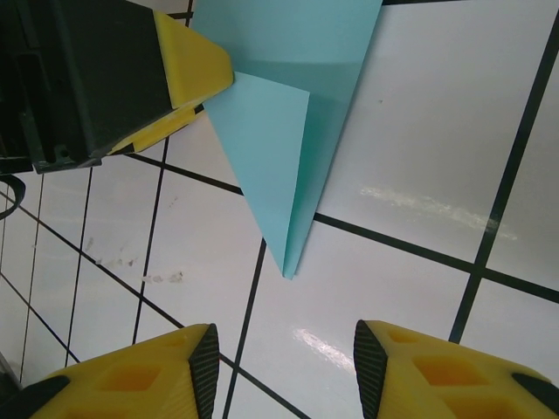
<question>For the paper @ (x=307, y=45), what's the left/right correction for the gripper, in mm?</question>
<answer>12 to the right</answer>
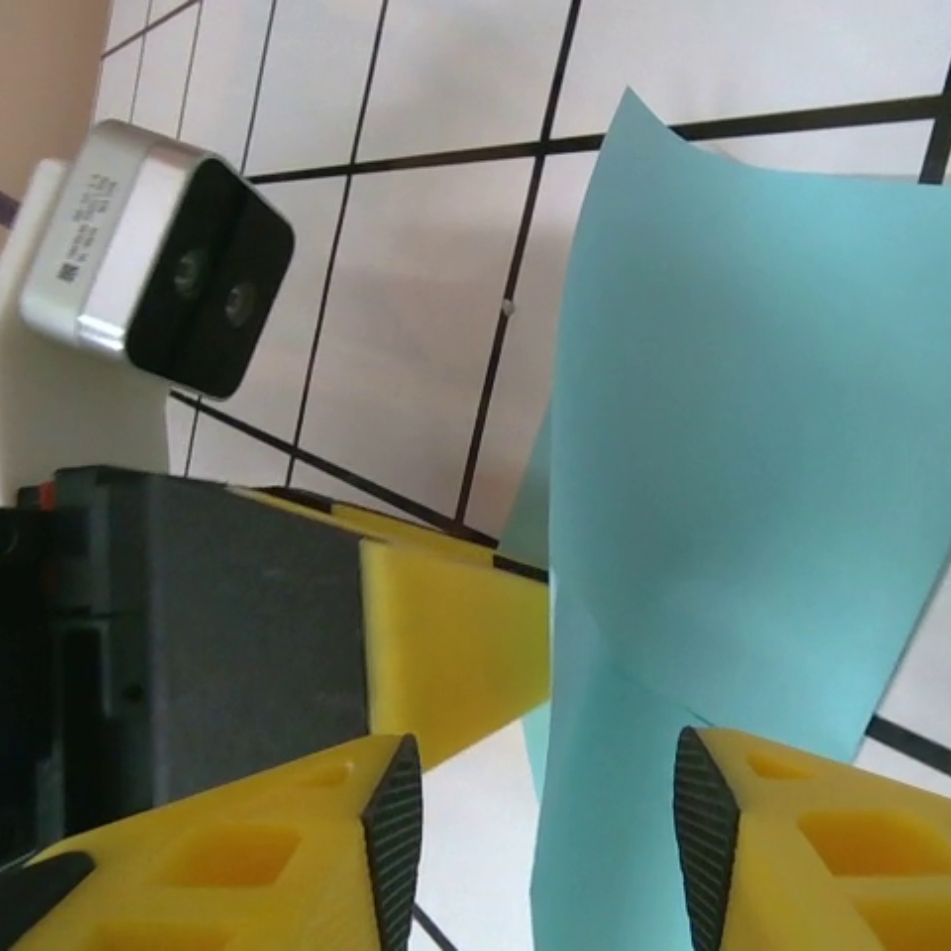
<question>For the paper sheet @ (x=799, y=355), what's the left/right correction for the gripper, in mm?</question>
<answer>46 to the right</answer>
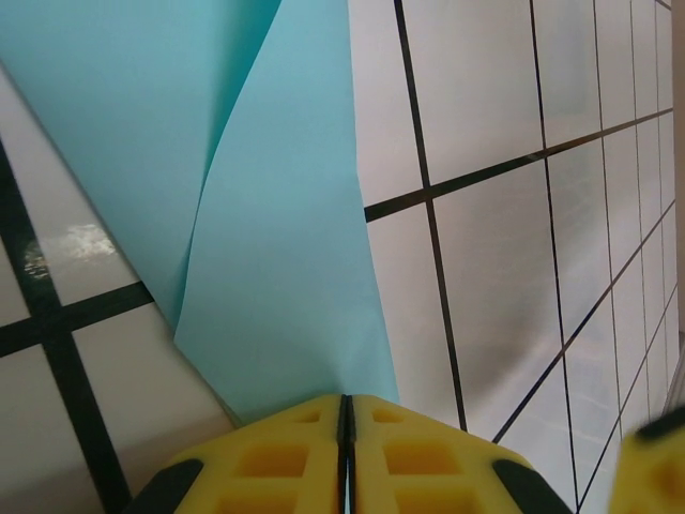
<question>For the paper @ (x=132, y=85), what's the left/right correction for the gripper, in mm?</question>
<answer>35 to the left</answer>
